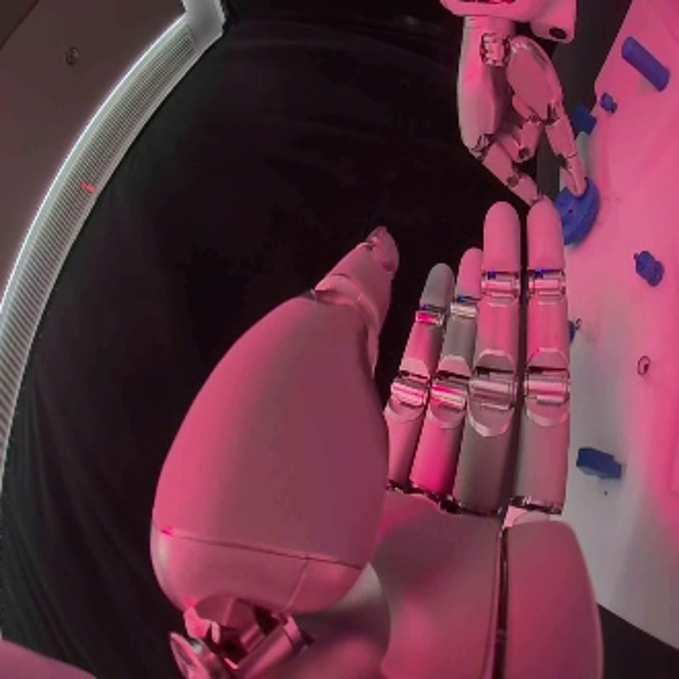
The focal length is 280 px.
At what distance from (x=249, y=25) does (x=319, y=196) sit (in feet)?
3.418

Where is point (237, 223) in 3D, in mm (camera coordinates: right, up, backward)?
(-280, 252, -707)

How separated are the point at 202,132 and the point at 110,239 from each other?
46.0 cm

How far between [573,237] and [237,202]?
769 millimetres

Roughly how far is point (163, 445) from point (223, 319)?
30.1 centimetres

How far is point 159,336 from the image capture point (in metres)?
0.671

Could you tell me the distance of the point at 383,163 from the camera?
682 mm

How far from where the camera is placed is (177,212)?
753 mm

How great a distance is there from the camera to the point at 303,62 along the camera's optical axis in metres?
0.827

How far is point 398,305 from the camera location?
0.606m

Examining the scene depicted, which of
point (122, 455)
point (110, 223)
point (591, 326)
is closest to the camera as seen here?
point (591, 326)

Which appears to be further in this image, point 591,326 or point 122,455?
point 122,455

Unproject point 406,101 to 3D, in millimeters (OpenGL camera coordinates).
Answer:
(201, 584, -716)

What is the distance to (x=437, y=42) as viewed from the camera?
76.7 cm

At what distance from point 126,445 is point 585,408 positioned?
91.2 centimetres

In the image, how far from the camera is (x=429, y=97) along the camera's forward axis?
708mm

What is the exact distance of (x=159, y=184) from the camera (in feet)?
2.622

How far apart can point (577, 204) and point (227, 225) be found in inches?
30.03

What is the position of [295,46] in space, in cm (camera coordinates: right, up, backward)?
(-18.9, 93.4, -86.3)

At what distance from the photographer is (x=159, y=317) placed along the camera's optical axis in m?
0.683

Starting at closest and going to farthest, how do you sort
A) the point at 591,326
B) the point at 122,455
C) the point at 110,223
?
the point at 591,326
the point at 122,455
the point at 110,223
